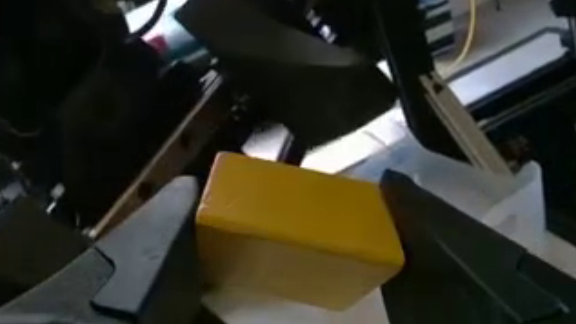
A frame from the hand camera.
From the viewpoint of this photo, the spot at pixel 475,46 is 281.4 centimetres away.
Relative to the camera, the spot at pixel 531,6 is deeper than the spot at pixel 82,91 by 273.8 centimetres.
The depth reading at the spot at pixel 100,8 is 18.7 centimetres.
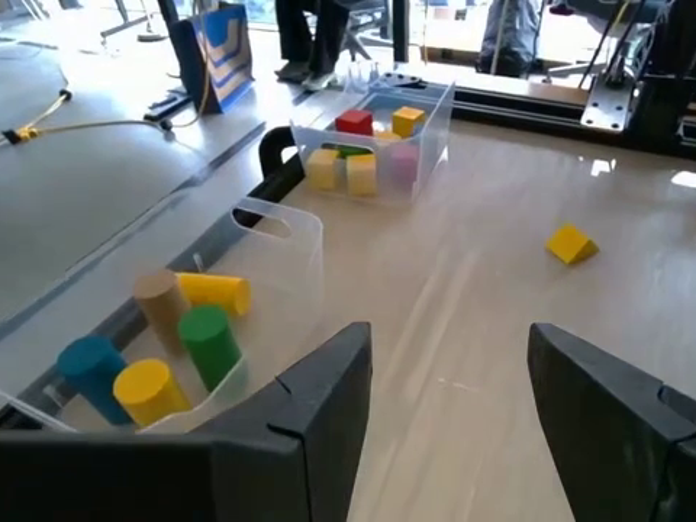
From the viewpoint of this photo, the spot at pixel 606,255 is 40.6 centimetres away.
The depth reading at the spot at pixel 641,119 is 51.8 centimetres.
